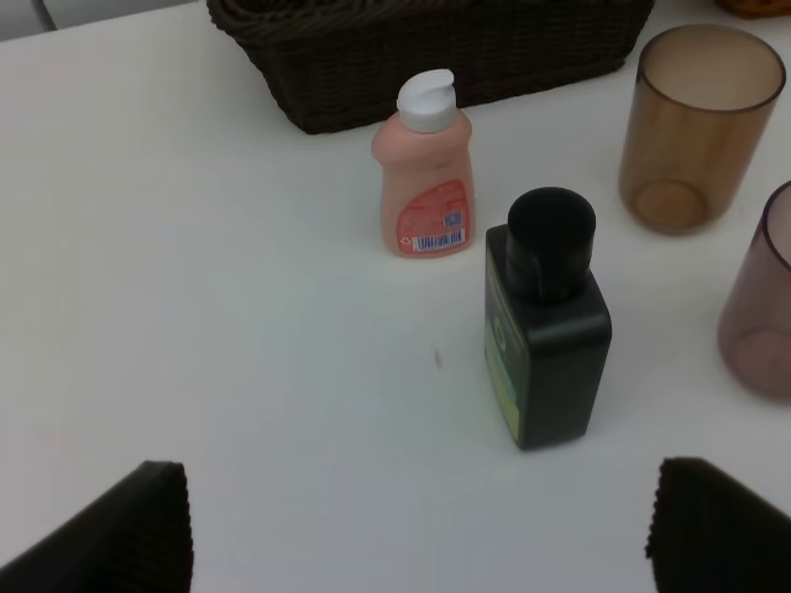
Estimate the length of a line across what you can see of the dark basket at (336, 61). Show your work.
Real size ≈ 25.1 cm
Edge pixels: (257, 66), (619, 66)
Size in the image = 619 - 257 = 362 px
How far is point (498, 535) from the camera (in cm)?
35.6
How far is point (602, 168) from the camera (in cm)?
48.8
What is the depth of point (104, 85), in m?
0.56
